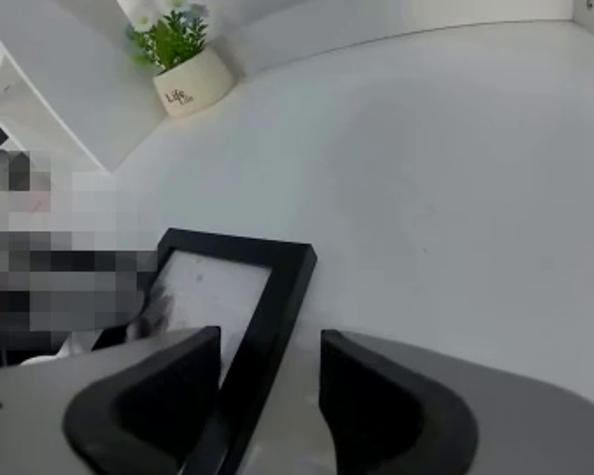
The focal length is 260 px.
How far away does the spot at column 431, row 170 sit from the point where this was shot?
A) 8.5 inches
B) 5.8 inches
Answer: B)
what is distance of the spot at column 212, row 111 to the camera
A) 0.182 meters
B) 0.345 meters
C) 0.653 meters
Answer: B)
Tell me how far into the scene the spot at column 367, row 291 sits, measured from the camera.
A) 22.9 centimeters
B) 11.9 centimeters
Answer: B)
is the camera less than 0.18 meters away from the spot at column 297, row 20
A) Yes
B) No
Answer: B)
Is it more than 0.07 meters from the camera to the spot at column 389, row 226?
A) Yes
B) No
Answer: A)
